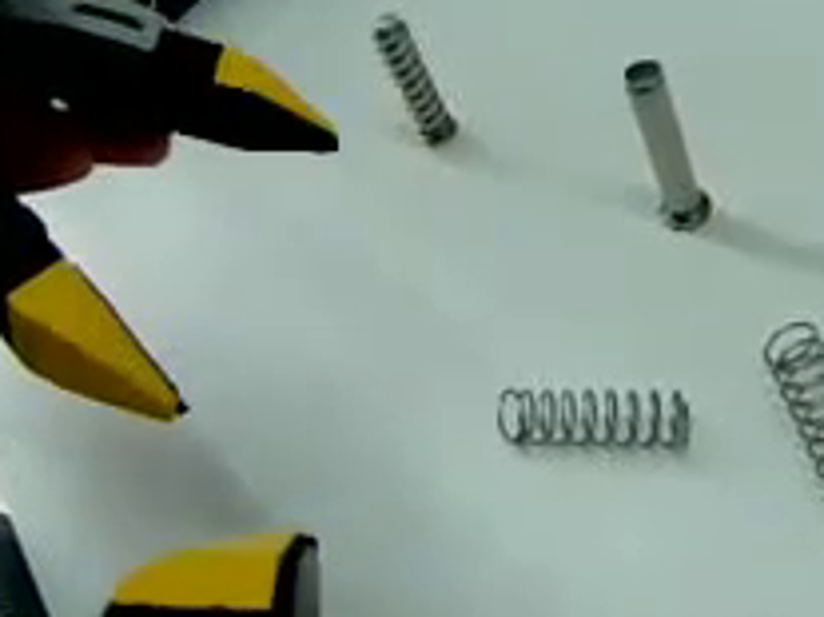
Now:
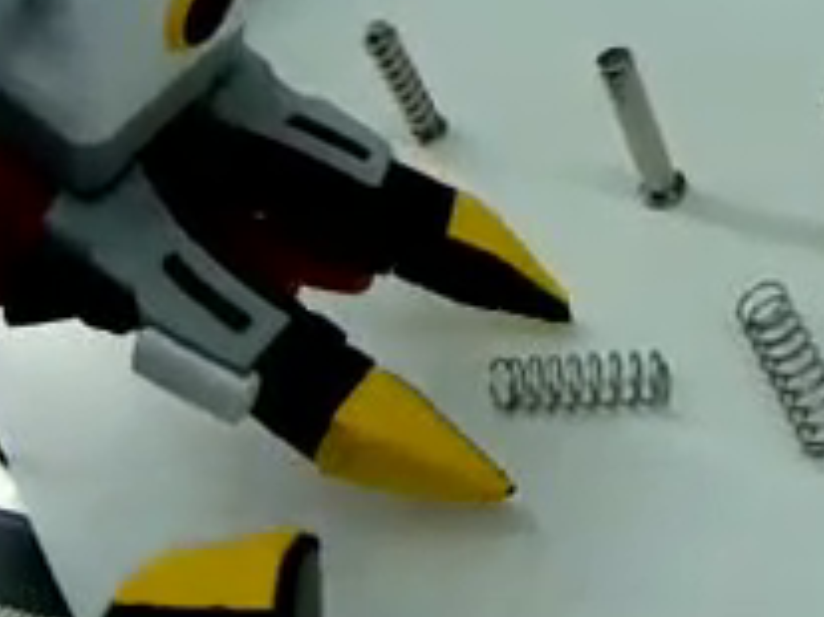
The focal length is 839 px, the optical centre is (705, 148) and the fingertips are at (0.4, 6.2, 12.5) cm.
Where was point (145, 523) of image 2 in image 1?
[141, 523]
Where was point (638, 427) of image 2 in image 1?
[657, 471]
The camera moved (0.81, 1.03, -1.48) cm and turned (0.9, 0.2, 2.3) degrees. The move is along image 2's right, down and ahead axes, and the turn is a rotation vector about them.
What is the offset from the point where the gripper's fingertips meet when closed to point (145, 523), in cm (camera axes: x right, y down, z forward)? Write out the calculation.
Same point in image 1: (141, 523)
Lens distortion: too large to triangulate
Depth: about 22.3 cm
Right of the camera: about -19.5 cm
Down from the camera: about 13.1 cm
From the fingertips = (right, down, depth) - fingertips = (-19.5, 13.1, 22.3) - (0.4, 6.2, 12.5) = (-19.9, 6.9, 9.8) cm
If I closed now, would that point be between the fingertips? no
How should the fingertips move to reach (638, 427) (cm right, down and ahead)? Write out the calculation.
Same point in image 1: (657, 471)
Lens distortion: significant, but it mostly cancels in the depth
With the camera's turn undone = (657, 471) rotated by (-0.9, -0.2, -2.3) degrees = (667, 488)
Disparity in y = 488 - 427 = 61 px
Pixels from centre = 488 - 148 = 340 px
Depth = (focal length * move down - pixels from centre * move ahead) / disparity = (839 * 1.03 - 340 * (-1.48)) / 61 = (864.17 - (-503.2)) / 61 = 1367.37 / 61 = 22.4 cm
Right of the camera: about -1.8 cm
Down from the camera: about 7.8 cm
From the fingertips = (right, down, depth) - fingertips = (-1.8, 7.8, 22.4) - (0.4, 6.2, 12.5) = (-2.2, 1.6, 9.9) cm
If I closed now, would that point be between the fingertips? no
